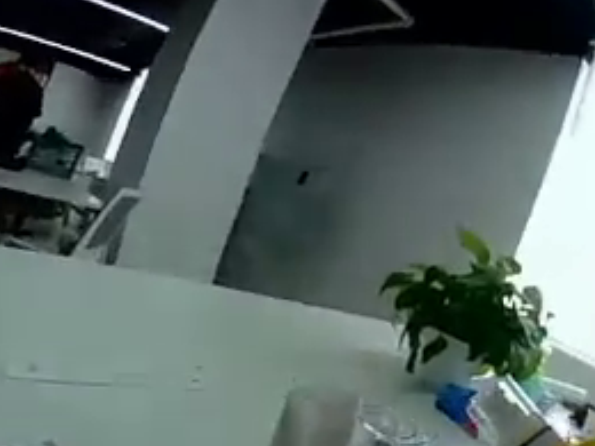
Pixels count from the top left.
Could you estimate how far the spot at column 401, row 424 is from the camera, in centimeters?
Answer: Roughly 24.3 cm.
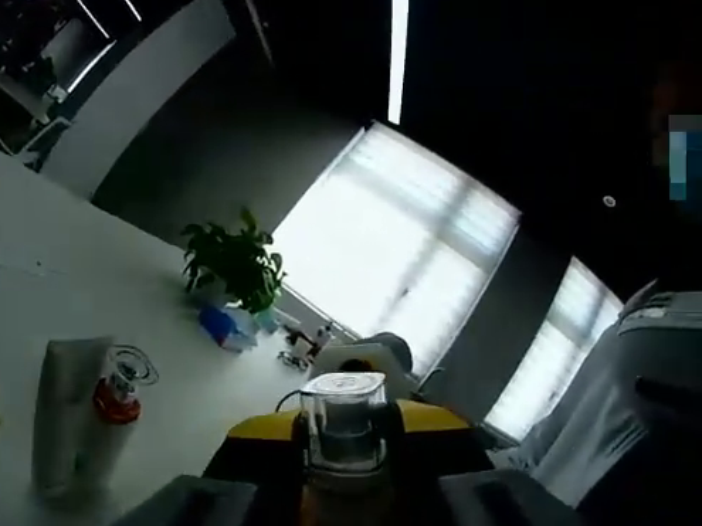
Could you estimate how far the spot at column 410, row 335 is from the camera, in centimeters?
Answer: Roughly 236.5 cm.
